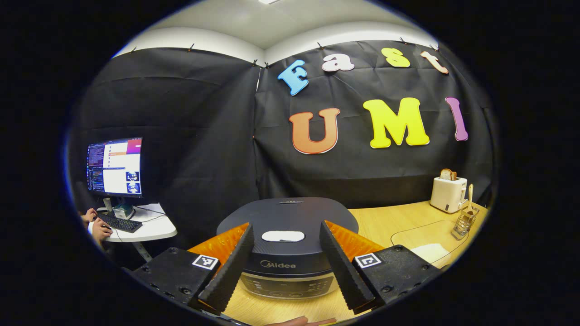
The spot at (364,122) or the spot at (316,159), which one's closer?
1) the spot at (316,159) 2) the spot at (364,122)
2) the spot at (364,122)

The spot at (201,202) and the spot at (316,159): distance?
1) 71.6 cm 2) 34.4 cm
1) 71.6 cm

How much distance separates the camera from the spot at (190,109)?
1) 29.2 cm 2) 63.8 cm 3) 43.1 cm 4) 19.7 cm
2) 63.8 cm

